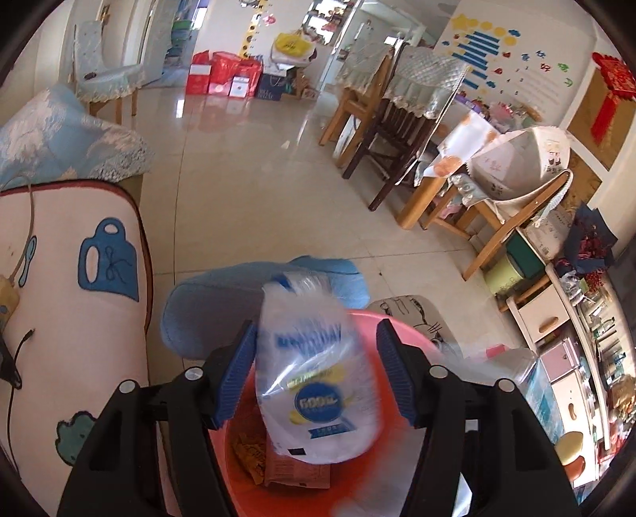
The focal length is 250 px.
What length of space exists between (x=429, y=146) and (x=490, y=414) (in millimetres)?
1200

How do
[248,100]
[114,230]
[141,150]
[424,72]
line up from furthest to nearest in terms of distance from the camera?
[248,100] → [424,72] → [141,150] → [114,230]

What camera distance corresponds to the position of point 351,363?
10.5cm

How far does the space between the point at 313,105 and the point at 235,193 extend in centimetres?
225.0

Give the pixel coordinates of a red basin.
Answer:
[239, 477]

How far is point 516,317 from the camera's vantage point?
3.596 ft

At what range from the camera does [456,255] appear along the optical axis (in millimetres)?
1402

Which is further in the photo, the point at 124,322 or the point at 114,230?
the point at 114,230

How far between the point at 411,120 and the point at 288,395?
1.246 meters

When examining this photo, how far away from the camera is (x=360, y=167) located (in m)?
1.670

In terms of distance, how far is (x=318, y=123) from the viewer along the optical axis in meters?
2.109

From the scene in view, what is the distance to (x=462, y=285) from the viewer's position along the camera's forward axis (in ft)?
4.003

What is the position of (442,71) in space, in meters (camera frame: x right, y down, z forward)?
(0.512, -0.804, 0.693)

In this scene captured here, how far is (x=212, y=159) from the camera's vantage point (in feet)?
3.829

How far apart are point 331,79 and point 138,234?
329.8 cm

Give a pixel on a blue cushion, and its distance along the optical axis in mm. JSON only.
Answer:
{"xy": [254, 294], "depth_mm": 215}

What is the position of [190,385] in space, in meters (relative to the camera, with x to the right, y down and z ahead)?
(-0.042, 0.039, 0.064)

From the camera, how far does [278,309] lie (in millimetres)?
114

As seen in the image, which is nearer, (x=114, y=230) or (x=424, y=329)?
(x=114, y=230)
